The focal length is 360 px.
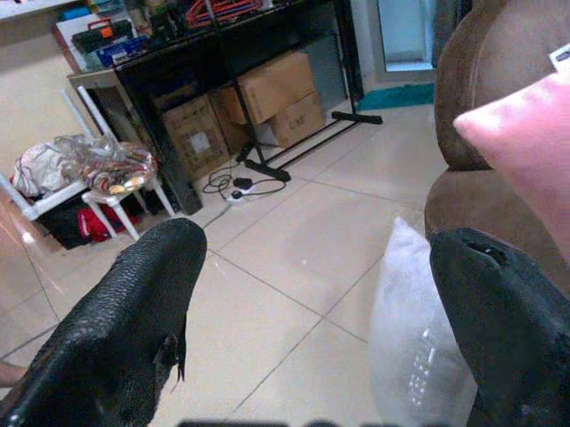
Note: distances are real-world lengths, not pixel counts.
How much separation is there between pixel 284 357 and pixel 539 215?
0.73 meters

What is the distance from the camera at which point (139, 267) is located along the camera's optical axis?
69mm

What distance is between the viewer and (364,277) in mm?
1075

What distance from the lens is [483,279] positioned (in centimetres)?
7.7

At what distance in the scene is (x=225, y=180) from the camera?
185.8 centimetres

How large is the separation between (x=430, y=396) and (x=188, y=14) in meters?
1.58

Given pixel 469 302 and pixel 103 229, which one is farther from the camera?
pixel 103 229

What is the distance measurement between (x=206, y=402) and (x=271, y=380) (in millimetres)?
168

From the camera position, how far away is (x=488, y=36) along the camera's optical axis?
25.35 inches

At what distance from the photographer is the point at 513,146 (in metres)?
0.33

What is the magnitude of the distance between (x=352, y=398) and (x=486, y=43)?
2.498ft

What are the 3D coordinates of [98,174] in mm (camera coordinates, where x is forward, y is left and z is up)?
(1425, 762, 152)

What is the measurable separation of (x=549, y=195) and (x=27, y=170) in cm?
190.1

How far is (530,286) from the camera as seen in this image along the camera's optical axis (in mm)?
68

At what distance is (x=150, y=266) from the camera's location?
7.0cm

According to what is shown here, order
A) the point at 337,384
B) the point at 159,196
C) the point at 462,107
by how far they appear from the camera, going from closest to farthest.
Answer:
the point at 462,107 → the point at 337,384 → the point at 159,196

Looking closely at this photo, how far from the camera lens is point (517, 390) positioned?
6.7cm

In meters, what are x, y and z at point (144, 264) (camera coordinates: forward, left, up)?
(0.070, 0.028, -0.010)

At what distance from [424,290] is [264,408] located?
53.5 centimetres

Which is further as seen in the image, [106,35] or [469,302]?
[106,35]

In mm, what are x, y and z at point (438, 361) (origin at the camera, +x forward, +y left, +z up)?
(484, -197, -199)

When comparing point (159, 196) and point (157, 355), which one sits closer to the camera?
point (157, 355)

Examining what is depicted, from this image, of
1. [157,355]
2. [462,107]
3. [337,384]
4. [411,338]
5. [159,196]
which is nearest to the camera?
[157,355]
